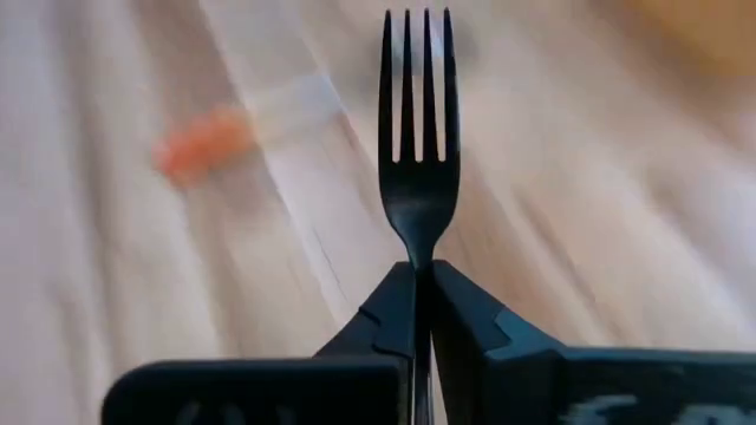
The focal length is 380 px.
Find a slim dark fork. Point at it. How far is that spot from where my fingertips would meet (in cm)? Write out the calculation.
Where the fingertips would meet: at (421, 278), depth: about 10.9 cm
Slim dark fork: at (418, 182), depth: about 10.5 cm
Forward = object depth - fingertip depth = 10.5 - 10.9 = -0.4 cm
Right of the fingertips: about -0.1 cm
Down from the fingertips: about -2.7 cm
Straight-line distance = sqrt(forward^2 + right^2 + down^2) = sqrt((-0.4)^2 + (-0.1)^2 + (-2.7)^2) = 2.7 cm
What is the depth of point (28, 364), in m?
0.151
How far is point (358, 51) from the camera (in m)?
0.203
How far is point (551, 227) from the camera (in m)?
0.153
